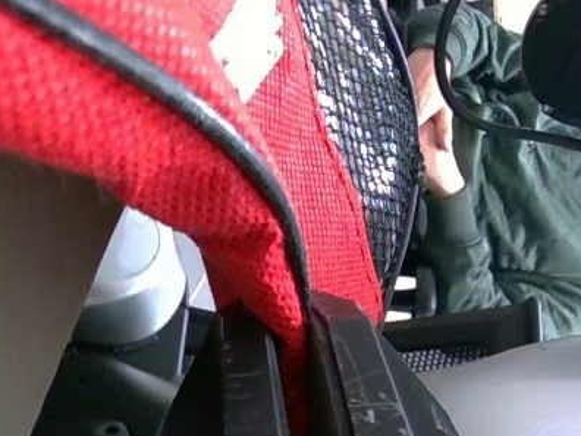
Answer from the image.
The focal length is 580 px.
### Quick one: the surface at 3,292 or the surface at 225,218, which is farther out from the camera?
The surface at 3,292

### How far away does the surface at 191,165 sit from the point where this was shot? (Unit: meters)
About 0.060 m

### Range to the surface at 198,87? (Unit: meters)
About 0.058 m

